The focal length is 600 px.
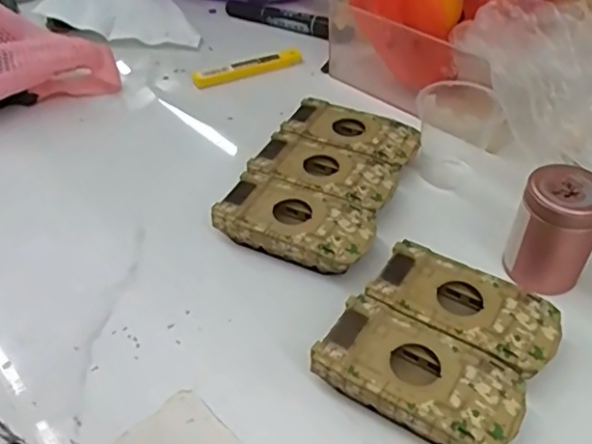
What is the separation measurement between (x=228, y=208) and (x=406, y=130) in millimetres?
154

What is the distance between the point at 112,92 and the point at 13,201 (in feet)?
0.42

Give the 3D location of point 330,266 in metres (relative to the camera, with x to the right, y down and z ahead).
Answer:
(0.020, 0.026, 0.349)

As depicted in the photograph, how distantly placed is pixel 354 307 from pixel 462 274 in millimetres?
68

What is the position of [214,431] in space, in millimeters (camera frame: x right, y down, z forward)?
(-40, 103, 293)

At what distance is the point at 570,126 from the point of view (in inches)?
14.93

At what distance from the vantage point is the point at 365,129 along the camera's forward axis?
436mm

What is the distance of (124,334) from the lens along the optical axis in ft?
1.09

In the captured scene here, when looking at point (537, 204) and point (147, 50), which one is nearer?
point (537, 204)

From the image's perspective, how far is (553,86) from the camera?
382 mm

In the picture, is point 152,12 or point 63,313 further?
point 152,12

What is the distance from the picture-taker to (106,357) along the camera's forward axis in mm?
321

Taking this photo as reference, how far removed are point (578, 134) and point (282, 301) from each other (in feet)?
0.71

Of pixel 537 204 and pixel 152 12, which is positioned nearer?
pixel 537 204

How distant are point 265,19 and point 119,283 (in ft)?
1.17

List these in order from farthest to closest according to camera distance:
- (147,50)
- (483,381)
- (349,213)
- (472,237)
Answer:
(147,50)
(472,237)
(349,213)
(483,381)

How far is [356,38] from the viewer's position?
0.53 m

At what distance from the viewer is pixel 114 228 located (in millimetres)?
389

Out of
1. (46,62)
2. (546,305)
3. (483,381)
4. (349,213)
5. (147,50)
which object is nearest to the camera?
(483,381)

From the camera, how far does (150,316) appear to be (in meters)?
0.34

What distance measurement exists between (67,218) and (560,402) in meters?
0.33

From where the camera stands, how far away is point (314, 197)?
1.253 ft

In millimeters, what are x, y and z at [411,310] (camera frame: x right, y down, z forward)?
(61, 47, 316)
